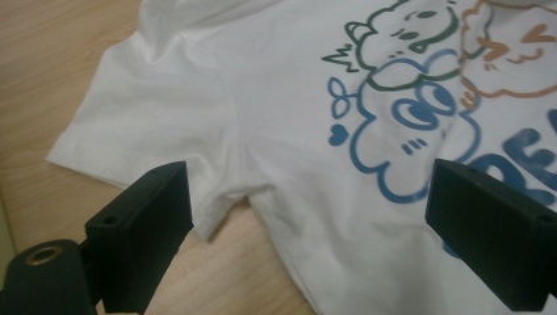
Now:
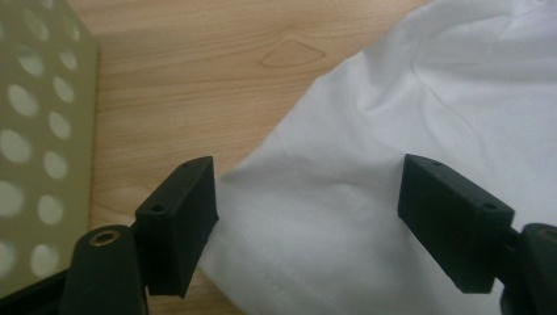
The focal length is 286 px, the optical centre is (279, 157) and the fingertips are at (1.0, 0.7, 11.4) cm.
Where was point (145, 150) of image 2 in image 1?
[23, 131]
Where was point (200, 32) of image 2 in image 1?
[42, 54]
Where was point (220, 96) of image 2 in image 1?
[65, 86]
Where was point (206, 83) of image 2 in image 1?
[54, 82]
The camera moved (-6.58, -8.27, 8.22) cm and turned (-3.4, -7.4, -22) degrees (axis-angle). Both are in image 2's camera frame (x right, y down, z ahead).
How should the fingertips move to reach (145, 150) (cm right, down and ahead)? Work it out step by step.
Match in image 1: (23, 131)
Lens distortion: small
Without the rotation = (23, 131) rotated by (3.4, 7.4, 22) degrees = (107, 37)
Parallax in y = 37 − 150 = -113 px
Pixels from centre = 37 − 157 = -120 px
Depth = (focal length × move down − pixels from centre × move ahead) / parallax = (286 × (-8.27) − (-120) × 8.22) / (-113) = (-2365.22 − (-986.4)) / (-113) = -1378.82 / (-113) = 12.2 cm
Right of the camera = (x − centre x) × depth / focal length = (145 − 279) × 12.2 / 286 = -5.7 cm
Down from the camera = (y − centre y) × depth / focal length = (150 − 157) × 12.2 / 286 = -0.3 cm
Offset = (right, down, depth) − fingertips = (-5.7, -0.3, 12.2) − (1.0, 0.7, 11.4) = (-6.7, -1.0, 0.8) cm
Between the fingers? no
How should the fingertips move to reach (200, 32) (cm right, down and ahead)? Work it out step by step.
Match in image 1: (42, 54)
Lens distortion: small
Without the rotation = (42, 54) rotated by (3.4, 7.4, 22) degrees = (146, -27)
Parallax in y = -27 − 32 = -59 px
Pixels from centre = -27 − 157 = -184 px
Depth = (focal length × move down − pixels from centre × move ahead) / parallax = (286 × (-8.27) − (-184) × 8.22) / (-59) = (-2365.22 − (-1512.48)) / (-59) = -852.74 / (-59) = 14.5 cm
Right of the camera = (x − centre x) × depth / focal length = (200 − 279) × 14.5 / 286 = -4.0 cm
Down from the camera = (y − centre y) × depth / focal length = (32 − 157) × 14.5 / 286 = -6.3 cm
Offset = (right, down, depth) − fingertips = (-4.0, -6.3, 14.5) − (1.0, 0.7, 11.4) = (-5.0, -7.0, 3.1) cm
Between the fingers? no
